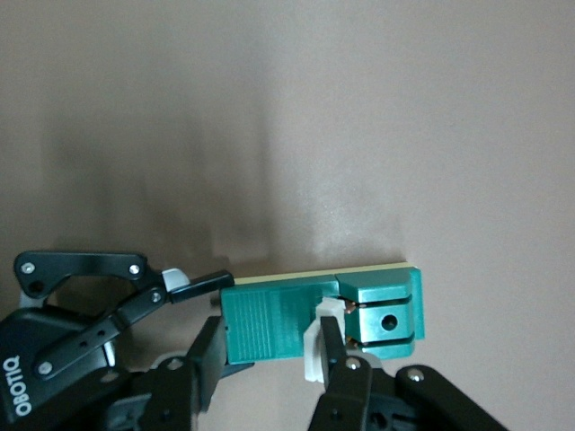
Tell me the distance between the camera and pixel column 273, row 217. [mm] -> 224
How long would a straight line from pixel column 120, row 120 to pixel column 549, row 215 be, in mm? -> 289
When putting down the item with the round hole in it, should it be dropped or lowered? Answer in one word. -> Lowered
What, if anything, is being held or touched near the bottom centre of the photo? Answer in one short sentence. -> A teal block-like object with a ribbed side is between the fingers.
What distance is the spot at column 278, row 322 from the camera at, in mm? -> 198
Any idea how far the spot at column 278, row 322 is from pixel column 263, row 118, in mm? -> 125
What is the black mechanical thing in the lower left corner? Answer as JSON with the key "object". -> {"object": "robot gripper"}
